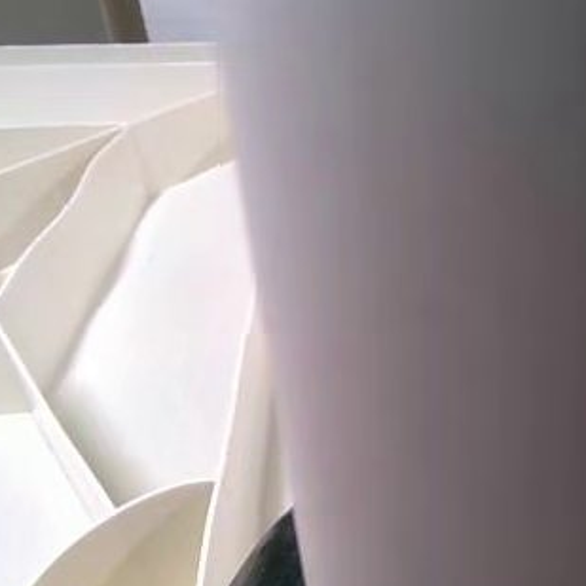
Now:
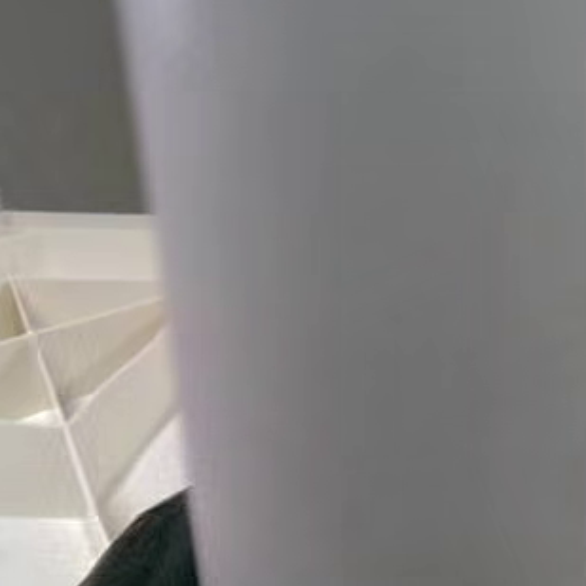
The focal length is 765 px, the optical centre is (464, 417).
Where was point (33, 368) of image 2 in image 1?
out of view
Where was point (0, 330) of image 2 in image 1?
out of view
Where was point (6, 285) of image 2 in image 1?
out of view
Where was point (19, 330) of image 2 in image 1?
out of view
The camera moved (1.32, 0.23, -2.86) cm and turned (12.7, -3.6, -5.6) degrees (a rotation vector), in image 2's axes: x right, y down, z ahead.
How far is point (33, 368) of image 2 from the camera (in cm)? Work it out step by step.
Match in image 1: out of view, so can't triangulate
Estimated depth ≈ 34.0 cm
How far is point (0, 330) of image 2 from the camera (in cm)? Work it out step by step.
Match in image 1: out of view, so can't triangulate
Estimated depth ≈ 39.1 cm
